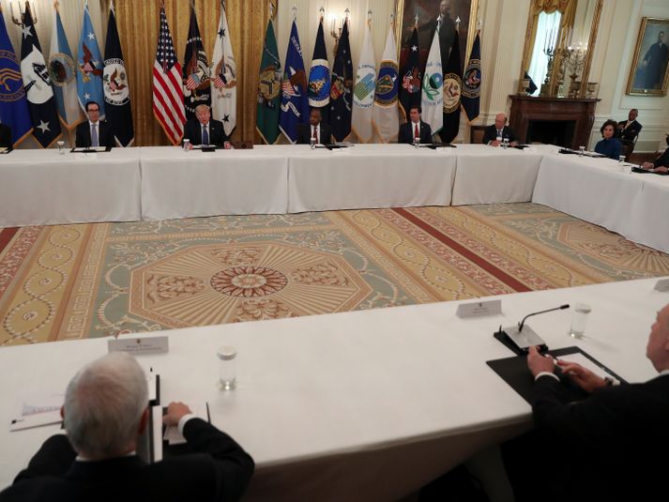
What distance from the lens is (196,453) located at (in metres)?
1.30

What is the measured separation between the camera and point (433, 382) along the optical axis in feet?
6.07

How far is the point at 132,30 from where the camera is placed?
23.4 feet

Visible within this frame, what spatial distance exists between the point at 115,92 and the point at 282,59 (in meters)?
2.52

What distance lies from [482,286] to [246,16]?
18.3 feet

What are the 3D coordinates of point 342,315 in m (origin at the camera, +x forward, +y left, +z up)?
(2.27, -0.03, -0.29)

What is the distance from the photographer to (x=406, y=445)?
1.59 m

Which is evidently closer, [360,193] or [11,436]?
[11,436]

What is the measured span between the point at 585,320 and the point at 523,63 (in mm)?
8233

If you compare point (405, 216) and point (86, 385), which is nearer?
point (86, 385)

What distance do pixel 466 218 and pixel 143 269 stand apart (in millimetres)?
3798

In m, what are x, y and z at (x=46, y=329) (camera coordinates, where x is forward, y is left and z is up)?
(3.38, 1.91, -0.52)

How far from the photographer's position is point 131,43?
7.18 m

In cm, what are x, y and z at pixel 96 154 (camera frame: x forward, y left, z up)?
(542, 253, 103)

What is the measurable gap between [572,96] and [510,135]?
305 centimetres

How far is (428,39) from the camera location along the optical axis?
858 cm

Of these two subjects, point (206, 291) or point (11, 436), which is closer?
point (11, 436)

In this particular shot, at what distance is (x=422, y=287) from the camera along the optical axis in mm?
4280

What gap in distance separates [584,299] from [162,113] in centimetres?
631

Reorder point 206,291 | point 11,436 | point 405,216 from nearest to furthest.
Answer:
1. point 11,436
2. point 206,291
3. point 405,216

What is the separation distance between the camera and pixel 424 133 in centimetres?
755

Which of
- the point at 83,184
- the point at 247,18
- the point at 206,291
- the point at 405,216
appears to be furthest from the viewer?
the point at 247,18

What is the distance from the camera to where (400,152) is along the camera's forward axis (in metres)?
6.36
